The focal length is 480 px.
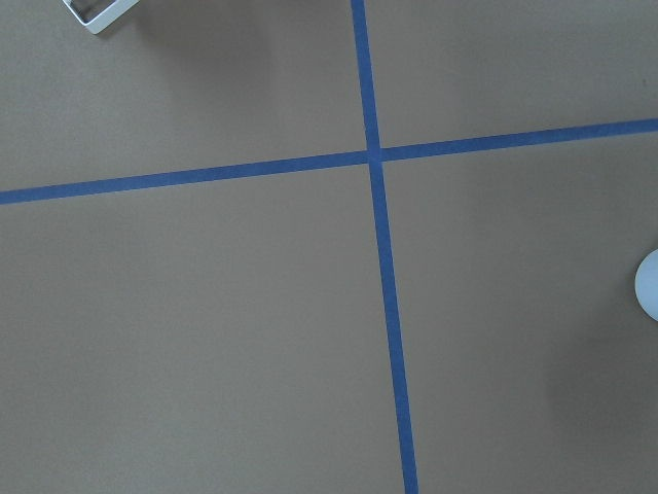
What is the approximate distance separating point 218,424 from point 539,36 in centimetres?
37.7

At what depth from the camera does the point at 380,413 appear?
354 mm

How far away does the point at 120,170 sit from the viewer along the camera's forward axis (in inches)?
14.42

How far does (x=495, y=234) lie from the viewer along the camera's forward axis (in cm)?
35.5

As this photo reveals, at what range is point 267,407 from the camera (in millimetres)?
357

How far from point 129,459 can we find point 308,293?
0.606ft

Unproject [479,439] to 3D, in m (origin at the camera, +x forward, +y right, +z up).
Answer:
(0.351, 0.110, -0.140)

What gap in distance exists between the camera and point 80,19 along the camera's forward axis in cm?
36.1

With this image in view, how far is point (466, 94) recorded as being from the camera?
35.8 cm

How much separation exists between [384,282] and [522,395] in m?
0.131

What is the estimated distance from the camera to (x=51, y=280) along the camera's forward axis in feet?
1.200

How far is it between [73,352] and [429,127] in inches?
12.55

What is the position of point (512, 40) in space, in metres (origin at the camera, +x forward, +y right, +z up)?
(0.358, 0.137, 0.157)

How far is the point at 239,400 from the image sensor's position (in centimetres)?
35.8

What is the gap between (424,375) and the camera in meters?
0.354

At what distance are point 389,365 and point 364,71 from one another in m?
0.221

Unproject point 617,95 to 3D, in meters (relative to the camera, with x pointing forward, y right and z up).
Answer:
(0.354, 0.214, 0.115)

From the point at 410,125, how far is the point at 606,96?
0.146 metres
